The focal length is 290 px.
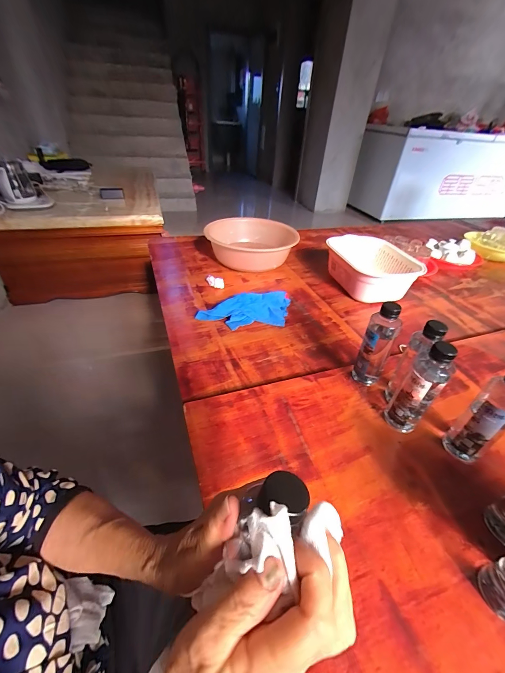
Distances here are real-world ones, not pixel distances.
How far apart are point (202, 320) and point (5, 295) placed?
1.503m

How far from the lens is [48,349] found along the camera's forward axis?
165.0 cm

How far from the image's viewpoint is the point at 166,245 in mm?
1137

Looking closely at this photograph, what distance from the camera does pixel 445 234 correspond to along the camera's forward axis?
1.540m

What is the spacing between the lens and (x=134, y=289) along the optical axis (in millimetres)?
1813

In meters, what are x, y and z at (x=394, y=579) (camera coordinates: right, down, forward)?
(0.169, 0.289, 0.343)

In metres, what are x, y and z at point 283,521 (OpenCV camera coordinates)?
(0.019, 0.110, 0.171)

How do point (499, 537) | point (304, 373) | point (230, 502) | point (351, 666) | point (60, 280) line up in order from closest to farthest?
point (230, 502) → point (351, 666) → point (499, 537) → point (304, 373) → point (60, 280)

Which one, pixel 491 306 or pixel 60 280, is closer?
pixel 491 306

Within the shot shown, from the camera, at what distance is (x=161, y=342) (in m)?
1.923

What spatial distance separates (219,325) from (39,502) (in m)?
0.513

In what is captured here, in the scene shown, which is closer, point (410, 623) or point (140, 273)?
point (410, 623)

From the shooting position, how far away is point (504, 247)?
47.82 inches

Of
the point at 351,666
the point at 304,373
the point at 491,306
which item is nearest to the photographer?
the point at 351,666

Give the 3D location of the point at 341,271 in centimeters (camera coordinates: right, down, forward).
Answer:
(28.8, -21.1, 93.1)

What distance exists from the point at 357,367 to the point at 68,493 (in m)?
0.498

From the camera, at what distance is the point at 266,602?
162 millimetres

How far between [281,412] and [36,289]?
1741mm

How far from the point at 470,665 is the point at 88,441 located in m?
1.121

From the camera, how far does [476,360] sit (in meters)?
0.670

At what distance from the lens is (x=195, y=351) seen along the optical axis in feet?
2.163

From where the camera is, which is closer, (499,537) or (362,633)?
(362,633)

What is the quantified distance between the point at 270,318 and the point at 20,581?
2.110ft
